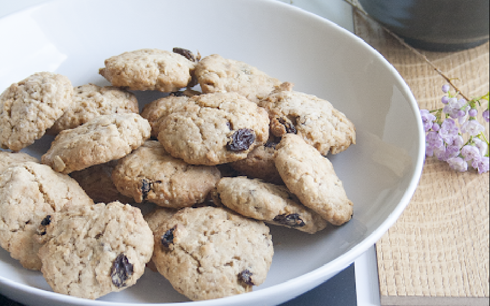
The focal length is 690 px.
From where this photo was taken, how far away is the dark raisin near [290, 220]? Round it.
33 cm
